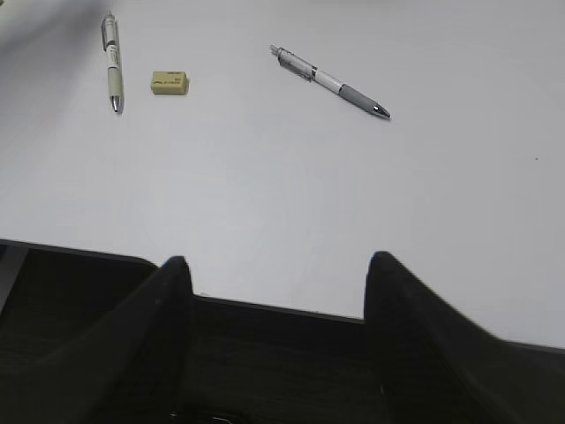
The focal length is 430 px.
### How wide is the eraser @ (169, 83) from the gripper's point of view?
2.3 cm

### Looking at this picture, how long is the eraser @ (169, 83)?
3.6 cm

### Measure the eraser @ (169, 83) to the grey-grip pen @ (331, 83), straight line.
15.9 cm

